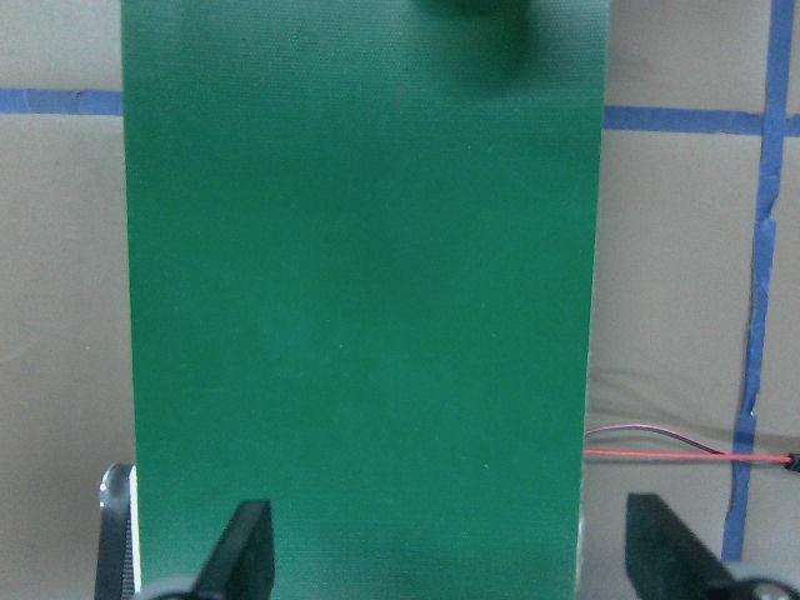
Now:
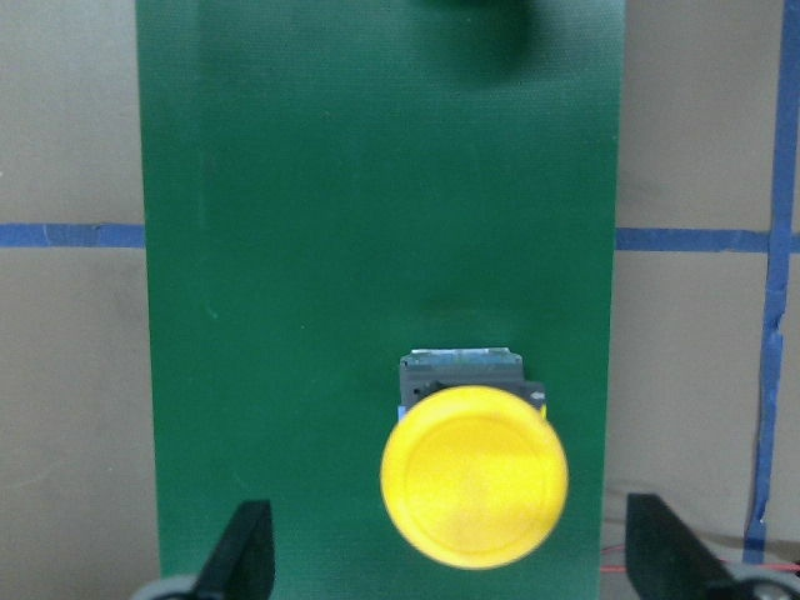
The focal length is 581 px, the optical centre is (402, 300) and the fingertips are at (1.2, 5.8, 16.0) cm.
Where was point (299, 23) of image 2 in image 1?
out of view
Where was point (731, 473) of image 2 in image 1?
[722, 363]
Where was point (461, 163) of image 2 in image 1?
out of view
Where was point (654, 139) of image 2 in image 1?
[649, 16]
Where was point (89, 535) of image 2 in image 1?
[65, 415]
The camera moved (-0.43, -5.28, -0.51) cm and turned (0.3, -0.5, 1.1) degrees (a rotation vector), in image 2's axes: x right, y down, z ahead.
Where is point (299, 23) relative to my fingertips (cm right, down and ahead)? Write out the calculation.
Match in image 1: out of view, so can't triangulate
Estimated depth: about 17.6 cm
Right of the camera = (x - centre x) * depth / focal length = (299 - 402) * 17.6 / 581 = -3.1 cm
Down from the camera = (y - centre y) * depth / focal length = (23 - 300) * 17.6 / 581 = -8.4 cm
Offset = (right, down, depth) - fingertips = (-3.1, -8.4, 17.6) - (1.2, 5.8, 16.0) = (-4.3, -14.2, 1.6) cm
Between the fingers? no
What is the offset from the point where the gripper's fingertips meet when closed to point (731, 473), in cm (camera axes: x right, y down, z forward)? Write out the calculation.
Match in image 1: (722, 363)
Lens distortion: small
Corrected for the turn = (722, 363) rotated by (-0.3, 0.5, -1.1) degrees = (730, 360)
Disparity in y = 360 - 473 = -113 px
Pixels from centre = 360 - 300 = 60 px
Depth = (focal length * move down - pixels from centre * move ahead) / disparity = (581 * (-5.28) - 60 * (-0.51)) / (-113) = (-3067.68 - (-30.6)) / (-113) = -3037.08 / (-113) = 26.9 cm
Right of the camera = (x - centre x) * depth / focal length = (731 - 402) * 26.9 / 581 = 15.2 cm
Down from the camera = (y - centre y) * depth / focal length = (473 - 300) * 26.9 / 581 = 8.0 cm
Offset = (right, down, depth) - fingertips = (15.2, 8.0, 26.9) - (1.2, 5.8, 16.0) = (14.0, 2.2, 10.9) cm
Between the fingers? no
